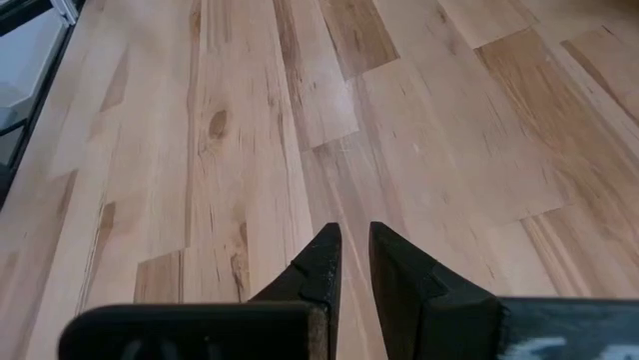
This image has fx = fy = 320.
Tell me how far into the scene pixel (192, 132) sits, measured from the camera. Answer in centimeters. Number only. 27.6
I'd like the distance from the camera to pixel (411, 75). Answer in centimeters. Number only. 22.3
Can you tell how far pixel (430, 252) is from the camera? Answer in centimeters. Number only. 16.5
